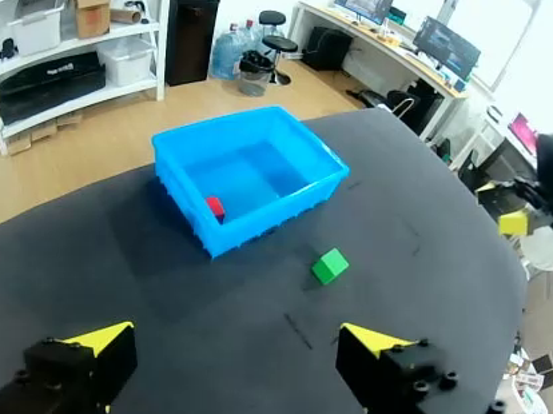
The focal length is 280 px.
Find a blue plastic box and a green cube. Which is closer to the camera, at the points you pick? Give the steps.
Blue plastic box: at (257, 159), depth ≈ 44.6 cm
Green cube: at (331, 265), depth ≈ 32.7 cm
Compare the depths: 32.7 < 44.6
Closer: green cube
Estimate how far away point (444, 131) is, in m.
2.290
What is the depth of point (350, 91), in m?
2.428
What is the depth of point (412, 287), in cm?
36.1
